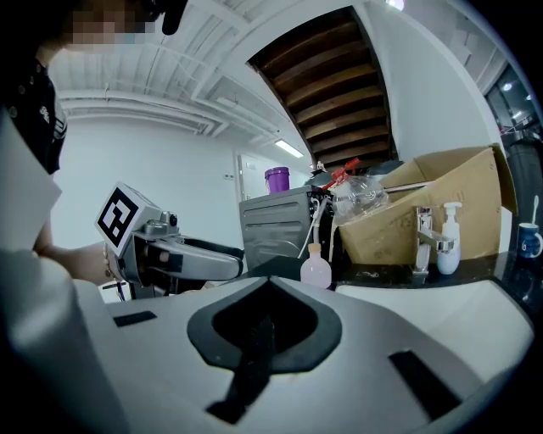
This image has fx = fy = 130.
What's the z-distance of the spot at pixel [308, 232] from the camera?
57 centimeters

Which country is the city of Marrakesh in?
Marrakesh is in Morocco.

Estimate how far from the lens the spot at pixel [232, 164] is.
236 centimeters

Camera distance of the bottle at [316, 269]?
28 centimeters

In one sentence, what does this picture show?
It shows a fisheye view from a gripper in a white-walled room, with bottles, a cardboard box and a second gripper in view.

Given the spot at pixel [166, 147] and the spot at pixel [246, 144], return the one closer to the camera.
the spot at pixel [166, 147]

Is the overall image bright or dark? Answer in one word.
Bright

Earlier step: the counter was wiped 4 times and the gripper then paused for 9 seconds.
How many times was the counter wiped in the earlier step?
4 times

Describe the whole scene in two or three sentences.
A wide-angle view looks over a pale gripper toward a dark counter holding a pink bottle, a white pump bottle and a large open cardboard box. A purple bucket sits on a grey cabinet behind them, and the underside of a wooden staircase is overhead. On the left, a person in a dark top is beside another gripper with a black-and-white square marker on it.

